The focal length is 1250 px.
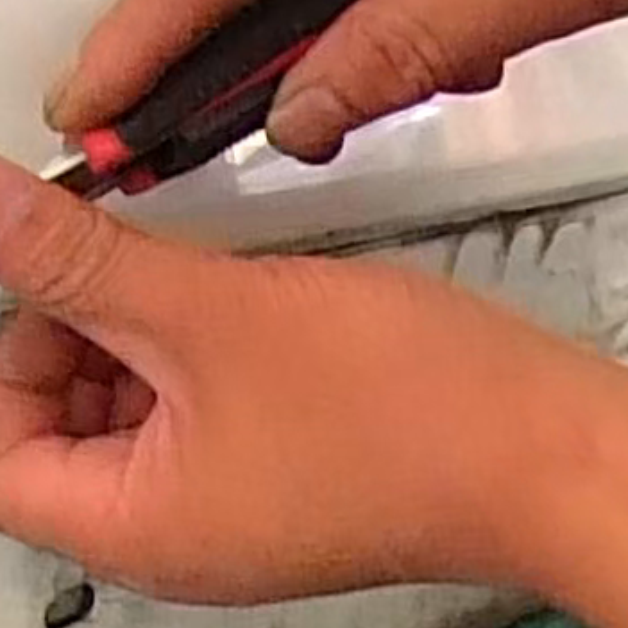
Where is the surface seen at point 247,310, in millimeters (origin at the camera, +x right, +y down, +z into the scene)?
(-13, -1, 244)

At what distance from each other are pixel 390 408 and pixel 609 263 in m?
0.243

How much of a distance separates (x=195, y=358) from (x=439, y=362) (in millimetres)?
46

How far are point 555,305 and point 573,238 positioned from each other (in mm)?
29

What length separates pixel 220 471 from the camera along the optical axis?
24.3 cm

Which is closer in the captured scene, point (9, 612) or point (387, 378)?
point (387, 378)

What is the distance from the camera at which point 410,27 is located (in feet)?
0.825

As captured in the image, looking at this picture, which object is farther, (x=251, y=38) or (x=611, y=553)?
(x=251, y=38)

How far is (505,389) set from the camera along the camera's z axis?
9.46 inches

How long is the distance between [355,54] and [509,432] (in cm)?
8.2

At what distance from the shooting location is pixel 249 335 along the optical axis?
0.242 m

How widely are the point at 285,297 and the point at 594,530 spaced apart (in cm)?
7.1

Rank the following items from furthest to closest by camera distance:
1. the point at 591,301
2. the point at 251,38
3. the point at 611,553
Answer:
the point at 591,301, the point at 251,38, the point at 611,553

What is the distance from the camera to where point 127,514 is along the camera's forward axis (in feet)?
0.830

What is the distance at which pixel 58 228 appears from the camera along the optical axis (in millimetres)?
247

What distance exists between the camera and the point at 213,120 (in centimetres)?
26.8

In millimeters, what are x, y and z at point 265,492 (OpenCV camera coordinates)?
(-9, 34, 241)

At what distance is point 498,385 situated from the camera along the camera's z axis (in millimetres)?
240

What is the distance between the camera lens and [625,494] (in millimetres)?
228

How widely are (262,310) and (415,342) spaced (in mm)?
30

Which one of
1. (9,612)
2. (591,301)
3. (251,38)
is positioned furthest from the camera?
(591,301)

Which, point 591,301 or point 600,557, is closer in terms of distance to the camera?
point 600,557

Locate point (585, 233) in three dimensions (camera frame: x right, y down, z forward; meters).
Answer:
(0.093, -0.028, 0.440)
